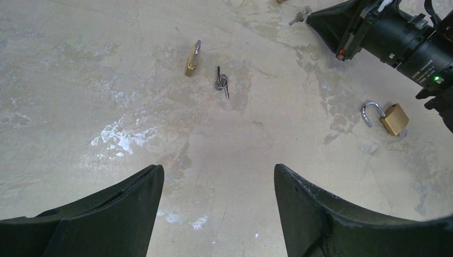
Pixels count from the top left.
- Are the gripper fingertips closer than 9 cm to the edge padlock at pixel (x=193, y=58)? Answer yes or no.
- no
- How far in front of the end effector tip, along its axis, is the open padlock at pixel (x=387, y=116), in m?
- 0.214 m
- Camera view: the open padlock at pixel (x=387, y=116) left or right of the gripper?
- right
